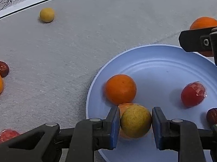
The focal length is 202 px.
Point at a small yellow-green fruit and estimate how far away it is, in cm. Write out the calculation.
Position in the image: (135, 120)
Endpoints: (132, 138), (139, 105)
Size in the image = √((139 - 132)² + (138 - 105)²) = 34 px
Actual size ≈ 2.4 cm
Distance = focal length · actual size / size in the image = 202 · 2.4 / 34 = 14.3 cm
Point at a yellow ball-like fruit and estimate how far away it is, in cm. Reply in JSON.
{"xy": [47, 15], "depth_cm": 32.0}
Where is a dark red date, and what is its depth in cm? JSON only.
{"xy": [215, 115], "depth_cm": 23.0}
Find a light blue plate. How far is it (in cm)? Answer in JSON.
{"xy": [165, 62], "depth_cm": 29.0}
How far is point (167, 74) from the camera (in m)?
0.28
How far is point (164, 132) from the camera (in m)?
0.10
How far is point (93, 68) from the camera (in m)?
0.28
